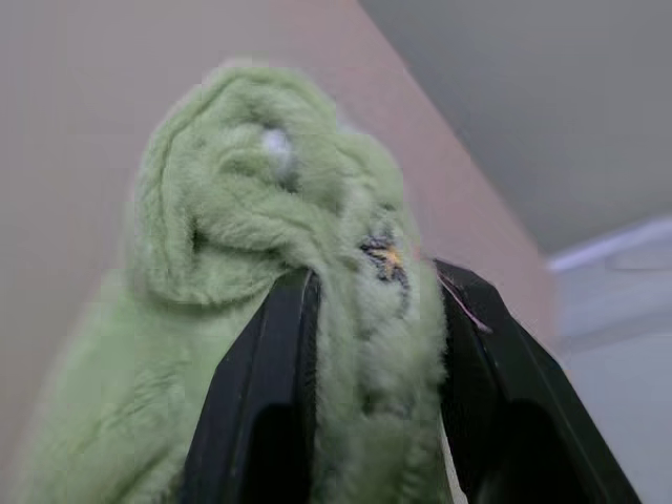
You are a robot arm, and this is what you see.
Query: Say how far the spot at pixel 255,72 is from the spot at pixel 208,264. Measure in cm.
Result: 4.8
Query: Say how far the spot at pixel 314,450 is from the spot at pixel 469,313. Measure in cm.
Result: 3.5
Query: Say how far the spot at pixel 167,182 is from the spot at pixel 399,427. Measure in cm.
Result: 7.1
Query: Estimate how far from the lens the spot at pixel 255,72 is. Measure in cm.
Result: 10.1
